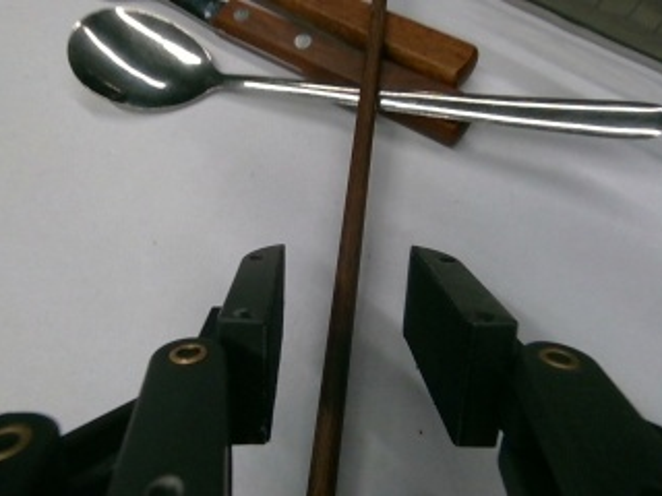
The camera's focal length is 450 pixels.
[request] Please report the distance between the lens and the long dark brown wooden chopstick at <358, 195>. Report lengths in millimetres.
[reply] approx. 132mm
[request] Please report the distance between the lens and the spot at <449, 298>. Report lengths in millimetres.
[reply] approx. 78mm
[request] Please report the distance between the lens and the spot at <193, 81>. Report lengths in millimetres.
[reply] approx. 152mm
